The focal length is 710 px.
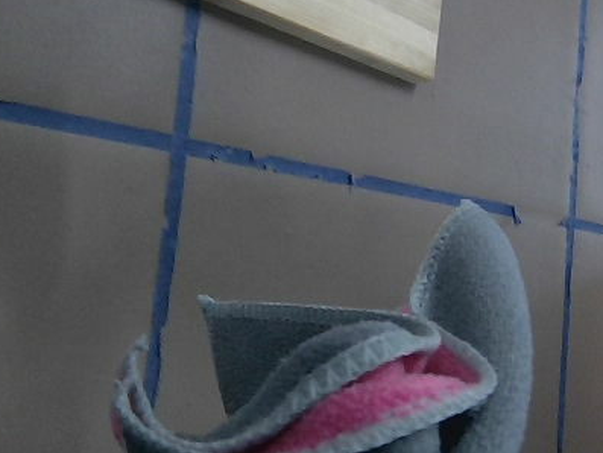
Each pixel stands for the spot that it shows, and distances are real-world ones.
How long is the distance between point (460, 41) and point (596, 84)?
0.199m

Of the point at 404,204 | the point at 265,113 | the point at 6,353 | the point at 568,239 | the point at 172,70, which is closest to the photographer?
the point at 6,353

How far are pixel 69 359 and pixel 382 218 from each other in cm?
22.7

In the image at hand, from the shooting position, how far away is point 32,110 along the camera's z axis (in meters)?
0.351

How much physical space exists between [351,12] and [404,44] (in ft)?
0.165

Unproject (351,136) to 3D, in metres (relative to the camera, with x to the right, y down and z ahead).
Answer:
(0.034, -0.061, 0.475)

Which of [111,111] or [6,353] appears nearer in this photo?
[6,353]

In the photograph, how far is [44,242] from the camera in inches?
13.93

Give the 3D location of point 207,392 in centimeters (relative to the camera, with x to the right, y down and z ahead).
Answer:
(-5.3, 9.4, 40.7)

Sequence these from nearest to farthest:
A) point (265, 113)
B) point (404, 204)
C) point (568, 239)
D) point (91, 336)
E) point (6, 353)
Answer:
point (6, 353), point (91, 336), point (265, 113), point (404, 204), point (568, 239)

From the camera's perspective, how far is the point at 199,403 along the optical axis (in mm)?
404

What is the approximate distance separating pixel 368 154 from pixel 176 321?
0.579 feet

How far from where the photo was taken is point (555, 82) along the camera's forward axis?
62.0cm

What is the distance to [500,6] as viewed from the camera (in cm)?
57.4

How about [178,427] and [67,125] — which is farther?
[178,427]

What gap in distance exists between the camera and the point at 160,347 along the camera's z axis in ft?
1.279

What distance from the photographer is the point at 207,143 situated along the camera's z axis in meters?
0.408

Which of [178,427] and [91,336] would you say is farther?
[178,427]

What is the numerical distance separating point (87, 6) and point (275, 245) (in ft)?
0.558

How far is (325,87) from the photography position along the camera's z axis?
0.461 metres

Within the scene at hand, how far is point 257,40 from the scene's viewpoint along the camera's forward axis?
0.430 metres

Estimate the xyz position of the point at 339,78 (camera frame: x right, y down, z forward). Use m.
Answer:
(0.025, -0.099, 0.469)

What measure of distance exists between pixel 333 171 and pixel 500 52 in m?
0.210
